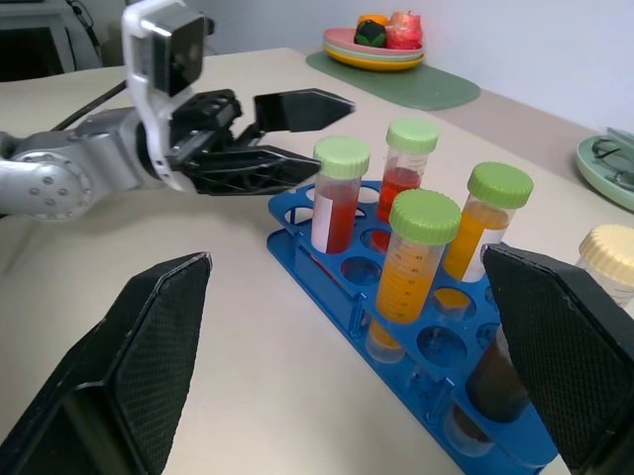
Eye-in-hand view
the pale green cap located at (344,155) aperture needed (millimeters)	33
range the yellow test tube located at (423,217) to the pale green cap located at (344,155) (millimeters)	66
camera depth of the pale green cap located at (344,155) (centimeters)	23
